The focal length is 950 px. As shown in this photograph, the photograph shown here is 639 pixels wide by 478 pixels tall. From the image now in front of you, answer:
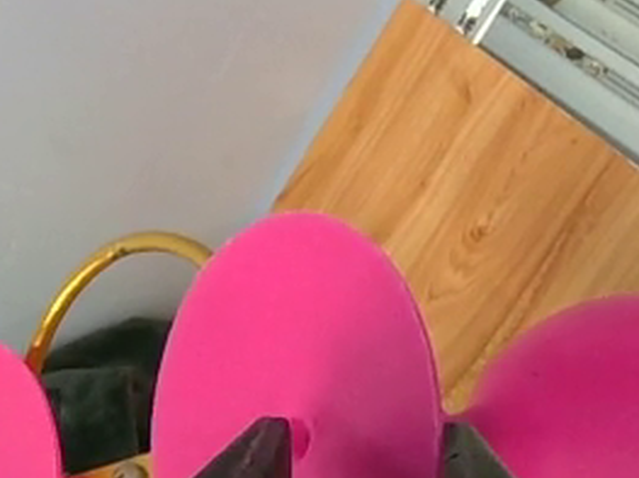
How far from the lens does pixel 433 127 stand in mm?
587

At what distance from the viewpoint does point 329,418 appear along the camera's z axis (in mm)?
149

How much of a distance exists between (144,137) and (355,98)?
0.459 ft

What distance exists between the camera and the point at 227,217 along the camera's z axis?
0.674m

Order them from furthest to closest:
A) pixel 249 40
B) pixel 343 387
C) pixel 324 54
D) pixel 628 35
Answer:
pixel 324 54
pixel 249 40
pixel 628 35
pixel 343 387

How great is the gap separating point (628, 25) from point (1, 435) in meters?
0.448

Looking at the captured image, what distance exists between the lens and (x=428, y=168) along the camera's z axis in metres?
0.583

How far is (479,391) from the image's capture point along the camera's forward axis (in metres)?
0.203

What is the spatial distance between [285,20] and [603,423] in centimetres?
45.3

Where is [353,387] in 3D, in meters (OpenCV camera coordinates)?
(0.005, 0.023, 0.147)

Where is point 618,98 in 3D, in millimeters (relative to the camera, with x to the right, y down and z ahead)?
(168, -79, 525)

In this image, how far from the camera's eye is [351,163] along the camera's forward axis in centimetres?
63.1

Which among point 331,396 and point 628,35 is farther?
point 628,35

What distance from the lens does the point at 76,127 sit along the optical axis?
1.869 feet

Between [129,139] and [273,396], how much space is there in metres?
0.457

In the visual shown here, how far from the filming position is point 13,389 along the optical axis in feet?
0.694

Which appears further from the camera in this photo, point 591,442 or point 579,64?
point 579,64

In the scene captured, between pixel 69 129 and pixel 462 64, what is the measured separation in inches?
9.28

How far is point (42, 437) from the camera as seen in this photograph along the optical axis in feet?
0.669

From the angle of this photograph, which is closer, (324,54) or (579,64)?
(579,64)

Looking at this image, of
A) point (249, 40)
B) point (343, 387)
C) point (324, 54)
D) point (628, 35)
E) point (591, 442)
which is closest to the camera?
point (343, 387)

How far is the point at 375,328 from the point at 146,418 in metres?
0.456

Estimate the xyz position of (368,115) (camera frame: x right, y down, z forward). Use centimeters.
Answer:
(3.3, -8.0, 62.6)
